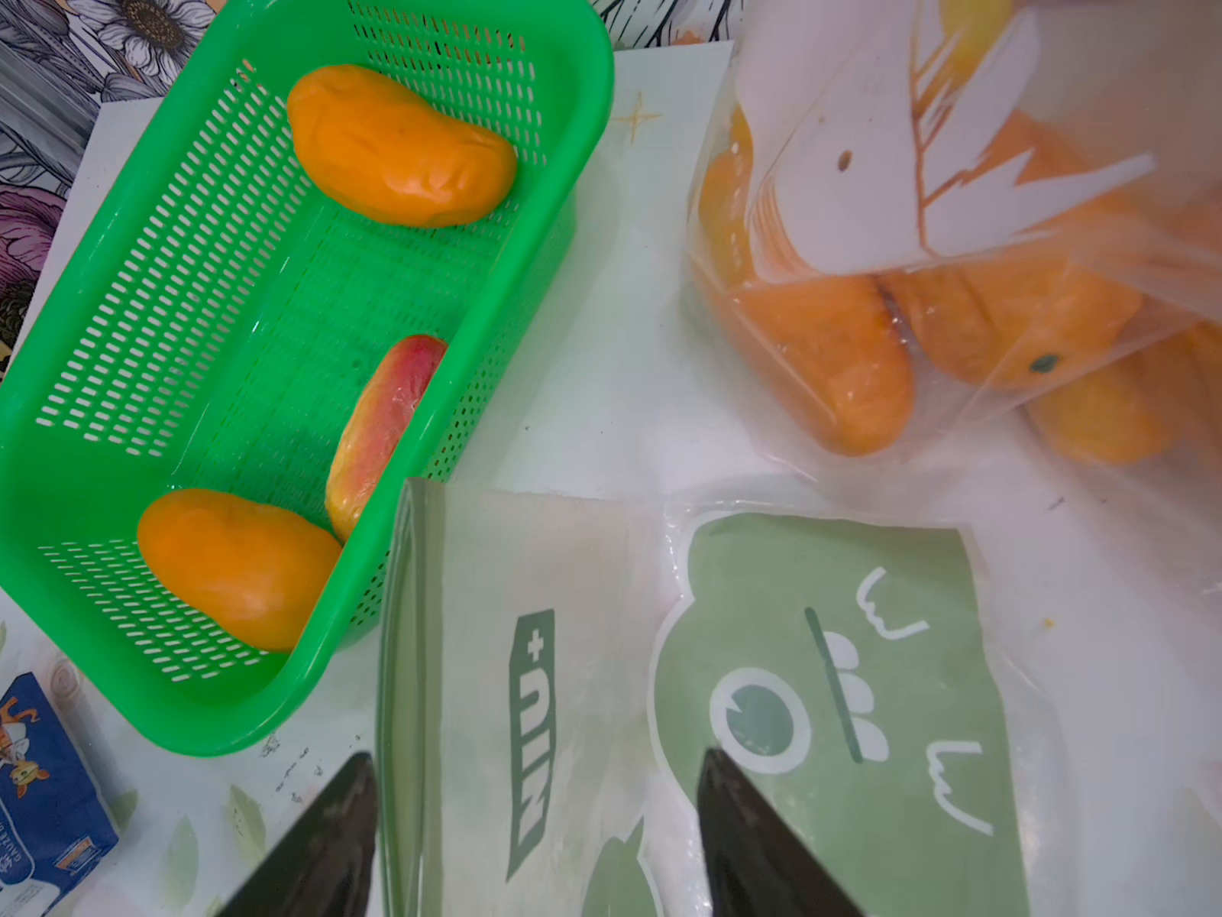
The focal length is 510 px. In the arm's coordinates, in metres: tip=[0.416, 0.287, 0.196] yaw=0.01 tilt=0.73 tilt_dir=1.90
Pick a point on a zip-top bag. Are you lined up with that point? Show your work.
Zip-top bag: at (841, 635)
Where the gripper would land if lowered vertically: (631, 668)
Offset right in the image: about 0.094 m
Offset up in the image: about 0.016 m
Image right, in the arm's axes = (cos(yaw), sin(yaw)) = (cos(0.01), sin(0.01)) = (1.000, 0.010)
Image up, in the arm's axes = (-sin(yaw), cos(yaw)) = (-0.010, 1.000)
Move = offset right * image right + offset up * image up = 0.094 * (1.000, 0.010) + 0.016 * (-0.010, 1.000) = (0.094, 0.017) m
New position = tip + move = (0.416, 0.287) + (0.094, 0.017) = (0.510, 0.304) m
Distance to move = sqrt(0.094^2 + 0.017^2) = 0.096 m
Lined up (within 0.02 m)? 0.096 >= 0.02, so no
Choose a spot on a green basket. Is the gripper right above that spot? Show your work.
Green basket: at (150, 262)
Where the gripper would land if lowered vertically: (631, 668)
Offset right in the image: about -0.275 m
Offset up in the image: about 0.215 m
Image right, in the arm's axes = (cos(yaw), sin(yaw)) = (cos(0.01), sin(0.01)) = (1.000, 0.010)
Image up, in the arm's axes = (-sin(yaw), cos(yaw)) = (-0.010, 1.000)
Move = offset right * image right + offset up * image up = -0.275 * (1.000, 0.010) + 0.215 * (-0.010, 1.000) = (-0.277, 0.212) m
New position = tip + move = (0.416, 0.287) + (-0.277, 0.212) = (0.139, 0.499) m
Distance to move = sqrt((-0.277)^2 + 0.212^2) = 0.349 m
Lined up (within 0.02 m)? 0.349 >= 0.02, so no
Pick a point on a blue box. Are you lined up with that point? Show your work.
Blue box: at (31, 793)
Where the gripper would land if lowered vertically: (631, 668)
Offset right in the image: about -0.360 m
Offset up in the image: about -0.077 m
Image right, in the arm's axes = (cos(yaw), sin(yaw)) = (cos(0.01), sin(0.01)) = (1.000, 0.010)
Image up, in the arm's axes = (-sin(yaw), cos(yaw)) = (-0.010, 1.000)
Move = offset right * image right + offset up * image up = -0.360 * (1.000, 0.010) + (-0.077) * (-0.010, 1.000) = (-0.359, -0.081) m
New position = tip + move = (0.416, 0.287) + (-0.359, -0.081) = (0.057, 0.206) m
Distance to move = sqrt((-0.359)^2 + (-0.081)^2) = 0.368 m
Lined up (within 0.02 m)? 0.368 >= 0.02, so no
